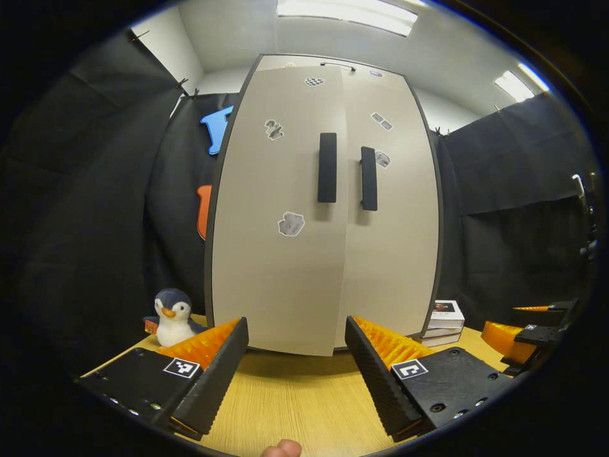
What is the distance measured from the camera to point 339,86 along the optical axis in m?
0.30

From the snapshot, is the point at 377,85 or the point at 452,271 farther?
the point at 452,271

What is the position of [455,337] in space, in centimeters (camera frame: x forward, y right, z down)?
(38.6, 44.2, 35.9)

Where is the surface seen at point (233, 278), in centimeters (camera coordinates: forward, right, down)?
(30.2, -11.5, 9.2)

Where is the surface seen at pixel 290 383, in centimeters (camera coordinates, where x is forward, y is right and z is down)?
(31.6, -3.0, 37.9)

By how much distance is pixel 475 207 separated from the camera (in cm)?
77.8

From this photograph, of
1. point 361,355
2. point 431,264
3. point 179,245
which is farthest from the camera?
point 179,245

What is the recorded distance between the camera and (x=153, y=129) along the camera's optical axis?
1.974ft

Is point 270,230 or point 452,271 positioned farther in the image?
point 452,271

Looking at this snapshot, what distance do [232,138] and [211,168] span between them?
518 mm

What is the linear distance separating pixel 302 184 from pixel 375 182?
0.11 metres

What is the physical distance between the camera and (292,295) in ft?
0.93

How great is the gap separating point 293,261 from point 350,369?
37.1cm

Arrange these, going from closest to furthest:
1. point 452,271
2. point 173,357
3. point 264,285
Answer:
point 173,357 → point 264,285 → point 452,271

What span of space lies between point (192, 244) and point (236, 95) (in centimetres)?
94.4

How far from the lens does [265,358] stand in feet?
1.34

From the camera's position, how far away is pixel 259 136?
0.32m

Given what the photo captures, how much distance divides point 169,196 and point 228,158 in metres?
0.52

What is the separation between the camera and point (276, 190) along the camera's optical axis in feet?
0.99

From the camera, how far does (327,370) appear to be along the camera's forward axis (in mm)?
374

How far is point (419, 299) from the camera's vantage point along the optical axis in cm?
35.3

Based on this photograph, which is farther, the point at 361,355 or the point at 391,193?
the point at 391,193

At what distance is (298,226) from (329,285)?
107mm
